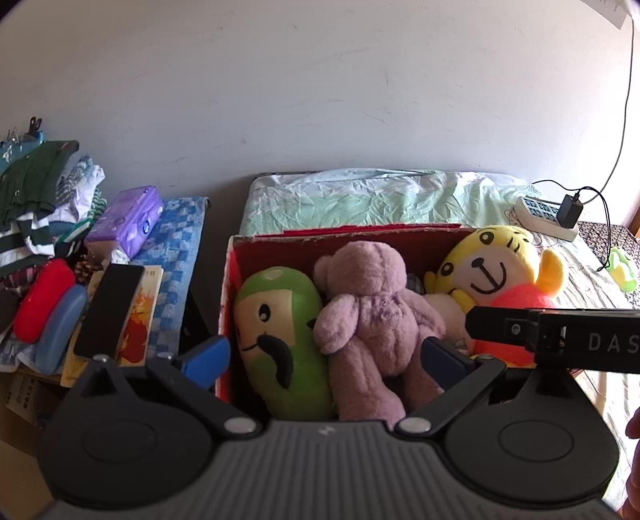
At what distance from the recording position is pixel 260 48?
449mm

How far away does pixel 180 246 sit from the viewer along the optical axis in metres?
0.454

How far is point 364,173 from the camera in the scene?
63.0 centimetres

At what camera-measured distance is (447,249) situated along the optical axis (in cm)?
31.3

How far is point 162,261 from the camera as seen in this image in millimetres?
432

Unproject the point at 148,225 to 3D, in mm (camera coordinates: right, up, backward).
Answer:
(-333, 75, -473)

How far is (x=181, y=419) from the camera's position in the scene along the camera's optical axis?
0.057 metres

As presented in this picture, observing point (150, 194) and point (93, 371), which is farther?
point (150, 194)

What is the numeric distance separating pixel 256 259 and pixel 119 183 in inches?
22.84

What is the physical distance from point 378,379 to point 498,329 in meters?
0.080

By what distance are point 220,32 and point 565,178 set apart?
1048 millimetres

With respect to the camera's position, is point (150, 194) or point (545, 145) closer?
point (150, 194)

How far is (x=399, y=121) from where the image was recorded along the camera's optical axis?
59.3cm

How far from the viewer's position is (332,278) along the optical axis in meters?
0.224

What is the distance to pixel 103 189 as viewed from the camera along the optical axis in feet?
1.912

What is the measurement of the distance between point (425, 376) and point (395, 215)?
39.0 centimetres

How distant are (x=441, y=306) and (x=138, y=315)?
377 millimetres

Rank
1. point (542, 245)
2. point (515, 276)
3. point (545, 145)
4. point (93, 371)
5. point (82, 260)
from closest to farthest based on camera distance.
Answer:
1. point (93, 371)
2. point (515, 276)
3. point (82, 260)
4. point (542, 245)
5. point (545, 145)

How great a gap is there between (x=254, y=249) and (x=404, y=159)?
0.518m

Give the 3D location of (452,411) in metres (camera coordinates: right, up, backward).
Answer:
(0.031, -0.036, -0.064)

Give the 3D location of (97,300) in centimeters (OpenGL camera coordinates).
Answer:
(-33.8, -4.9, -33.6)

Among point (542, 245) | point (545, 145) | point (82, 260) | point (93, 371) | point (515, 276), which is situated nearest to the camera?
point (93, 371)

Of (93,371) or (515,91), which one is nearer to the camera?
(93,371)
